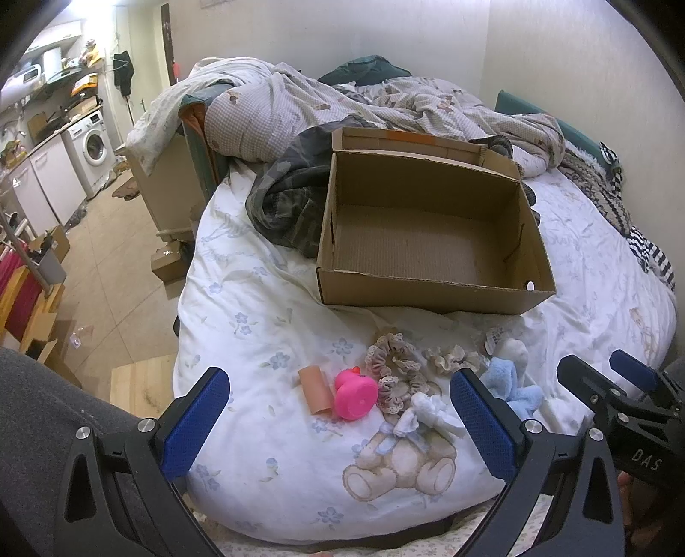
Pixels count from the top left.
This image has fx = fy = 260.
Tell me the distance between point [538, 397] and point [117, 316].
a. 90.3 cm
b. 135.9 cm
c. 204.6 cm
b. 135.9 cm
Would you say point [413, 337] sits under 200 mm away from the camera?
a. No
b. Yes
a. No
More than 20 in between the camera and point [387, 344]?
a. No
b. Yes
a. No
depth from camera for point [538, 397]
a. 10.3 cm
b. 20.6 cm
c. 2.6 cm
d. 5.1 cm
b. 20.6 cm
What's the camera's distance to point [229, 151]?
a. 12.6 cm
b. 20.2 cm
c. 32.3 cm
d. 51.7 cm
d. 51.7 cm
